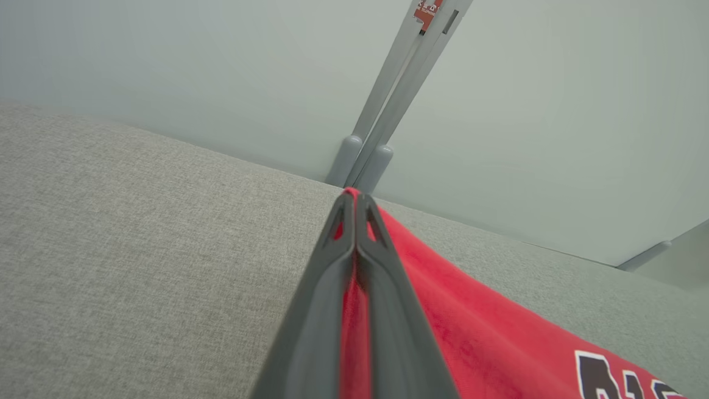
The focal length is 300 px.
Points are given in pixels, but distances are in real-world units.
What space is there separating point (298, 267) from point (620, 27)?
0.595m

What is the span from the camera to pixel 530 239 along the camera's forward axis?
0.841 meters

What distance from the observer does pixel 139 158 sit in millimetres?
225

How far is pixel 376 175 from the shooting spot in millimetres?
649

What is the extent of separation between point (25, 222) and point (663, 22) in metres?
0.780

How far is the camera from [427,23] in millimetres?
437

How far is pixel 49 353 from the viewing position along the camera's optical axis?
5.07 inches

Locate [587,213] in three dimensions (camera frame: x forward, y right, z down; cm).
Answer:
(76.9, 59.9, 3.6)

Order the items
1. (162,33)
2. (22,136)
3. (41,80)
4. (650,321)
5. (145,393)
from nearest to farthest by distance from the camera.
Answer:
(145,393)
(22,136)
(650,321)
(162,33)
(41,80)

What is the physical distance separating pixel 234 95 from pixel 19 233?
1.349ft

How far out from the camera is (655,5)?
0.415 meters

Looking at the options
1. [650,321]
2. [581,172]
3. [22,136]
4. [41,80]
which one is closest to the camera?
[22,136]

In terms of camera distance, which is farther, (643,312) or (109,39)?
(109,39)

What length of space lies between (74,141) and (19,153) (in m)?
0.033

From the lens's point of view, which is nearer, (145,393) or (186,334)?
(145,393)

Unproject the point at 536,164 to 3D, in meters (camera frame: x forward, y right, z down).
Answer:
(0.641, 0.390, -0.076)

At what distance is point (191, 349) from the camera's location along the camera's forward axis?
153 mm

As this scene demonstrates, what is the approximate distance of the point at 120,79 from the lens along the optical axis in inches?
18.83

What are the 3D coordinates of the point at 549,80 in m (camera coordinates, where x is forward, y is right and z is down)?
(0.502, 0.333, -0.205)

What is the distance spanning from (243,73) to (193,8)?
4.42 inches

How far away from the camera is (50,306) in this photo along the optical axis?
0.460 ft

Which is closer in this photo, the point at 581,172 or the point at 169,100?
the point at 169,100

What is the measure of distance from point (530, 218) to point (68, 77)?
102.8 centimetres
